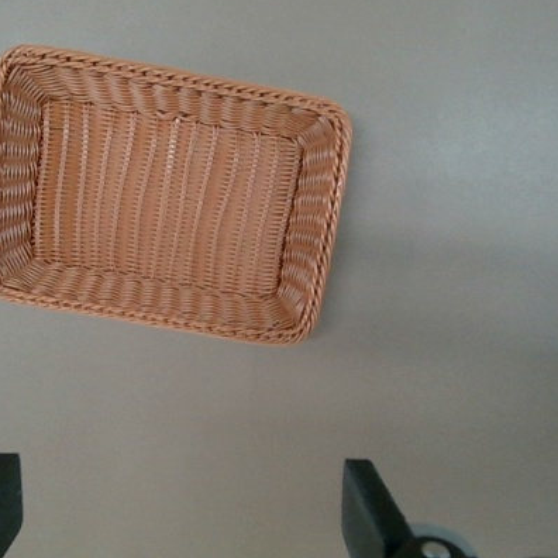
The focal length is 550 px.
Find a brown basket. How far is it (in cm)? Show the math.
Pixel: (154, 195)
Opposite edges: (136, 320), (178, 70)
Span in pixels = √((178 - 136)² + (320 - 70)²) = 254 px
Actual span ≈ 24.3 cm
Distance = focal length × actual span / span in pixels = 550 × 24.3 / 254 = 52.6 cm
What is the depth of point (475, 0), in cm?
55.5
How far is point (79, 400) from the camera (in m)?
0.625
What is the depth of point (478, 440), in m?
0.643
